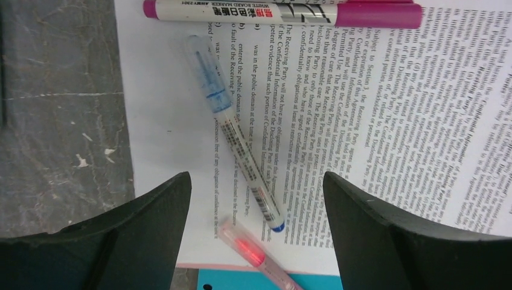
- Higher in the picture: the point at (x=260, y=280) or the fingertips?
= The fingertips
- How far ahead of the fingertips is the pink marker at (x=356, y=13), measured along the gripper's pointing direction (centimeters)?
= 5.5
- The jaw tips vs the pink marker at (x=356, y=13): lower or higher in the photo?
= Lower
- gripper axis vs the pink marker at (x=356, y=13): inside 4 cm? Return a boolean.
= False
